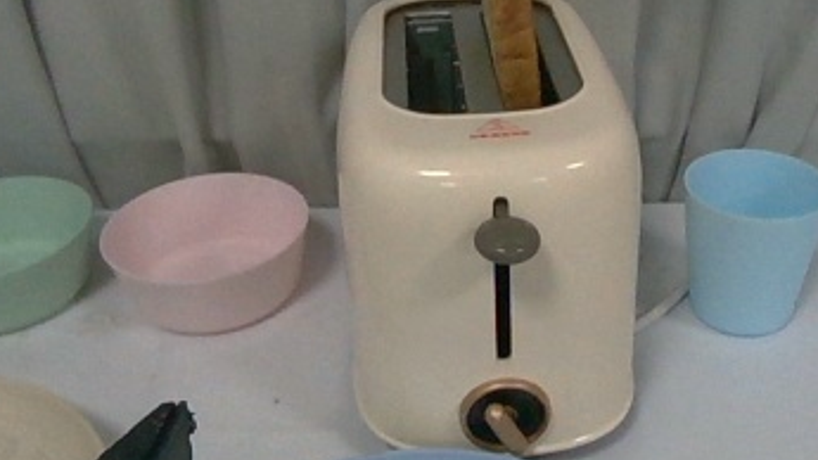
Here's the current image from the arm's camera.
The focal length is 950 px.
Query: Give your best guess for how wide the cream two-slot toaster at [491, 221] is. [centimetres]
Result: About 12.3 centimeters, judging by the image.
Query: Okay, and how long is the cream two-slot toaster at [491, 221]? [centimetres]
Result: I make the cream two-slot toaster at [491, 221] about 18.3 centimeters.
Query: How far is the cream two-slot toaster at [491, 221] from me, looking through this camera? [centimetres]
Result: Somewhere near 35.8 centimeters.
